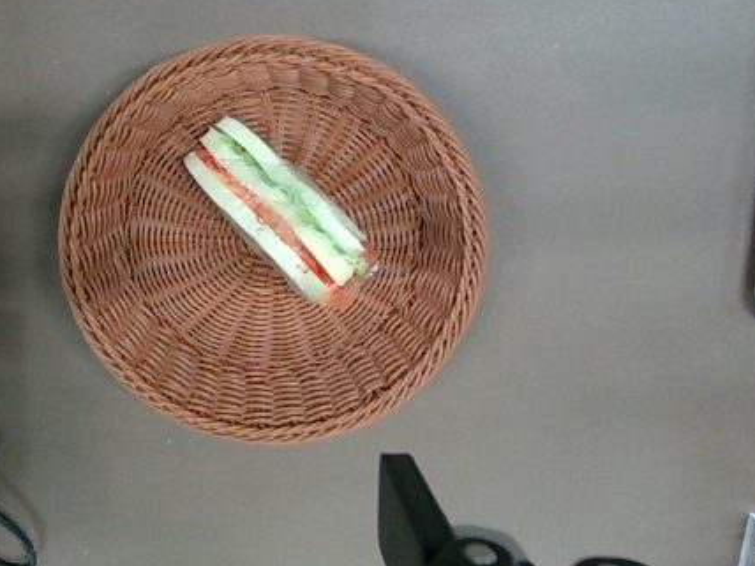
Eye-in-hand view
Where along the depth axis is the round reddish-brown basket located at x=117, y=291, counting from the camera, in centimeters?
50 cm.
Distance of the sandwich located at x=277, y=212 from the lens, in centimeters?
42 cm.
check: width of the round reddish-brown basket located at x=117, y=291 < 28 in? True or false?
True.
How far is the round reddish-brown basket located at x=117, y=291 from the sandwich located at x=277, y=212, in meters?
0.16 m.
